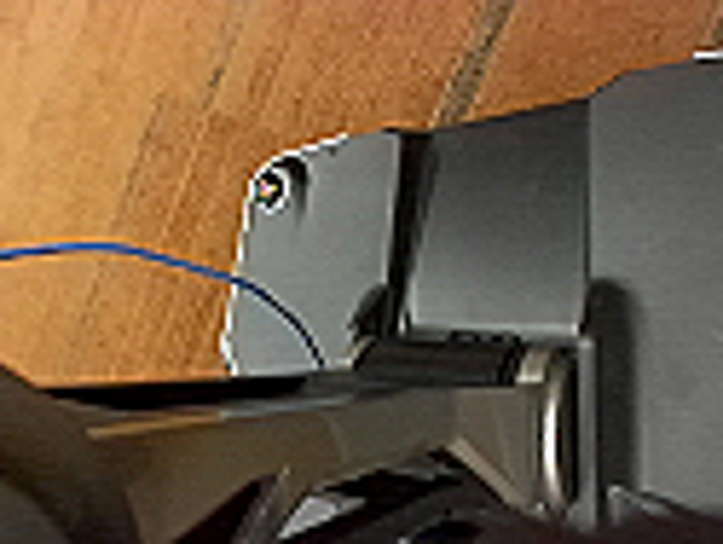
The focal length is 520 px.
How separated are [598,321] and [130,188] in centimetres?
125.1

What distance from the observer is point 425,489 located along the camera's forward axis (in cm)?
30.1

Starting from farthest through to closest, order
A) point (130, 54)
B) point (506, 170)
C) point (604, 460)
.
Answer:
point (130, 54) > point (506, 170) > point (604, 460)

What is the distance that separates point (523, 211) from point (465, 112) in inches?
14.55

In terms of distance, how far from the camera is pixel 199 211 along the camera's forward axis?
1175 mm

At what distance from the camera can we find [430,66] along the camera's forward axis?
86.9 cm

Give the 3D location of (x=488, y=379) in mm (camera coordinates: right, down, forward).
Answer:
(86, 73, 354)

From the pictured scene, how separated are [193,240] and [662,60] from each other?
3.067 feet

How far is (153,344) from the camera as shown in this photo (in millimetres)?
1198

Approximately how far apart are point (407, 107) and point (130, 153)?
83.1cm

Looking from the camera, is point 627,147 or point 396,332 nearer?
point 627,147

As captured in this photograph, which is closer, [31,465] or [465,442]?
[31,465]

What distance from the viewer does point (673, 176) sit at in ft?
1.326

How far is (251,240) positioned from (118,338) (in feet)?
2.604

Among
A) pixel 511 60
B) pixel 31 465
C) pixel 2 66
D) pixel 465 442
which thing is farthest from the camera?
pixel 2 66

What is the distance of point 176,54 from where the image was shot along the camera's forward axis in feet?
4.266

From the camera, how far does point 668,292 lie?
38.8 centimetres

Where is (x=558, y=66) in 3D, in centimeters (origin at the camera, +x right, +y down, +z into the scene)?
(28.4, -29.7, 75.0)

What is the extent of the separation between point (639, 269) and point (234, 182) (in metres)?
0.887

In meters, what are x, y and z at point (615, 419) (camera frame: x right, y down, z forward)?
(0.182, 0.106, 0.370)

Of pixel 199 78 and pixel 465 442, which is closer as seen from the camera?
pixel 465 442

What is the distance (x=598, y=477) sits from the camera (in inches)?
14.20

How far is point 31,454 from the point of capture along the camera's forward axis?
0.088m
